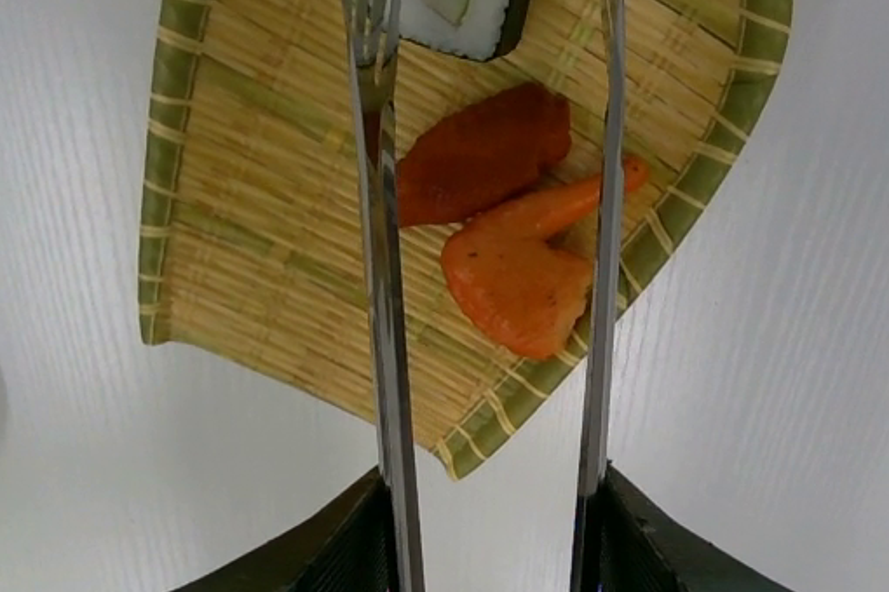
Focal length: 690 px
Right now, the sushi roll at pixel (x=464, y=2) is 12.3 centimeters from the gripper tips.
